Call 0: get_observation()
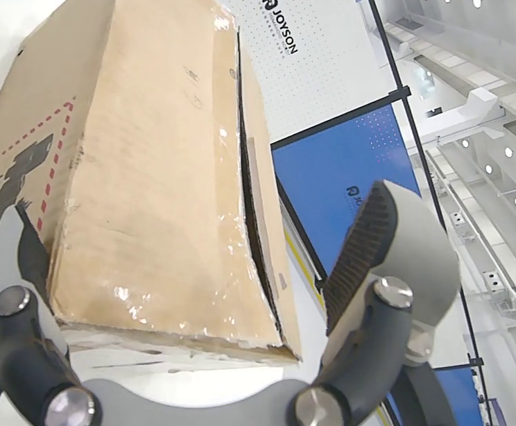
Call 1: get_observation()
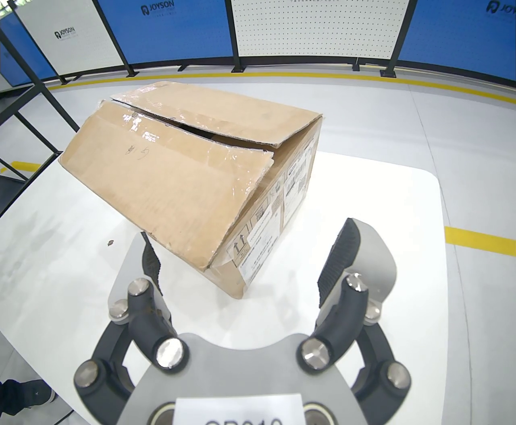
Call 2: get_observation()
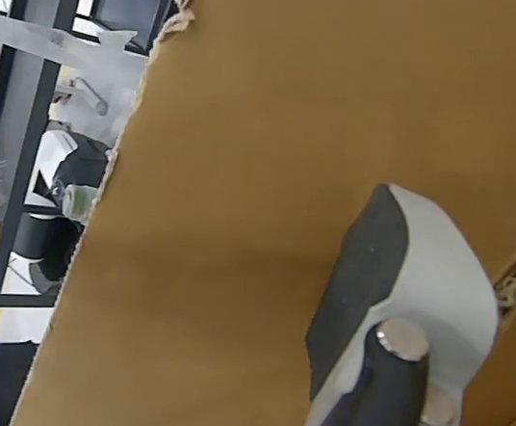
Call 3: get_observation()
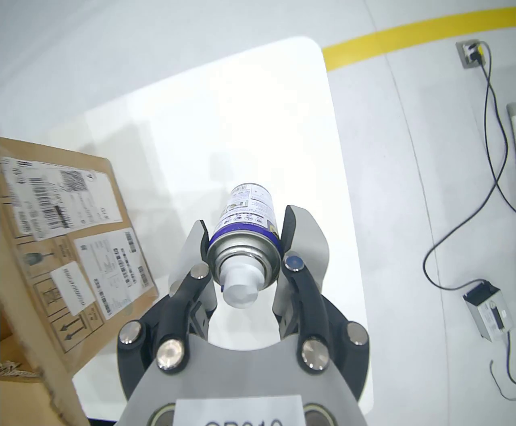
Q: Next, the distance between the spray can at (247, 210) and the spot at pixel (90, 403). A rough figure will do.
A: roughly 0.58 m
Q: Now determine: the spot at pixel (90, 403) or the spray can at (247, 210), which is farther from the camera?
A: the spot at pixel (90, 403)
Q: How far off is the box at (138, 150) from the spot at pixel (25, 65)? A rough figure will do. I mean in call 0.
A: roughly 0.18 m
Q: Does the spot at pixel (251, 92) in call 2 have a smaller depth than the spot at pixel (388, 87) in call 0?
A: yes
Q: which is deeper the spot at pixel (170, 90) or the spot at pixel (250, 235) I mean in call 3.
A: the spot at pixel (170, 90)
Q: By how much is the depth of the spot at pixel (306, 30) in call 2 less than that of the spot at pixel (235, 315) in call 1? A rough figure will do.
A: 0.18 m
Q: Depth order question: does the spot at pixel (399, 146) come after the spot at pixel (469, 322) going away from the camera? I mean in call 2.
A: yes
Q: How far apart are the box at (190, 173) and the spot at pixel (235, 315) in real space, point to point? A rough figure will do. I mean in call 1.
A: roughly 0.21 m
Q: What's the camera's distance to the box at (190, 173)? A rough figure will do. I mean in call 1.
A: roughly 0.20 m
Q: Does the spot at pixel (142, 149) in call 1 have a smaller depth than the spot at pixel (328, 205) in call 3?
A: yes
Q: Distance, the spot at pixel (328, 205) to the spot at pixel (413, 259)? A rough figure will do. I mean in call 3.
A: roughly 0.79 m
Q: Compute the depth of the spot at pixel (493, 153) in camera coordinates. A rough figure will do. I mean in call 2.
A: roughly 0.14 m
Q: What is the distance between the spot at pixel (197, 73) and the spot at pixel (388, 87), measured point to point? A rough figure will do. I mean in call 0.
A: roughly 2.29 m
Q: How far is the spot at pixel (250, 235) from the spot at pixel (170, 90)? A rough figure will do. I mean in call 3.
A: roughly 0.29 m
